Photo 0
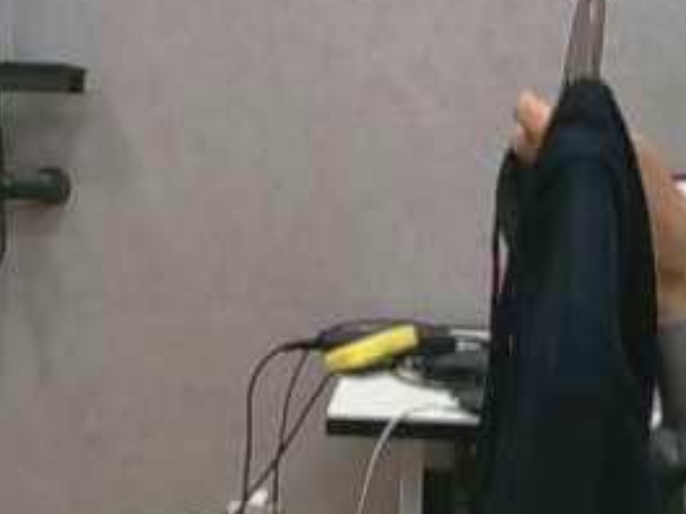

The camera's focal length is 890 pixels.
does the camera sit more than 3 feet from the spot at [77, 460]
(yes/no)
yes
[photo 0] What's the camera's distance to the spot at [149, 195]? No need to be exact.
It's about 5 feet away.
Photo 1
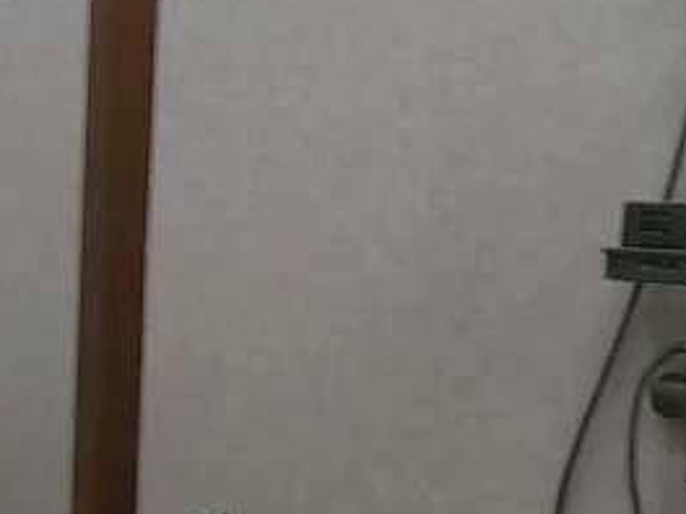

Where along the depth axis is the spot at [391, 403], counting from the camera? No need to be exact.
It's 5 feet away.
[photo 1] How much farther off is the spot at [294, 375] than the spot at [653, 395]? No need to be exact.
Close to 1 foot.
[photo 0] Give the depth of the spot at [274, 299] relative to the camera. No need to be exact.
5 feet or so.
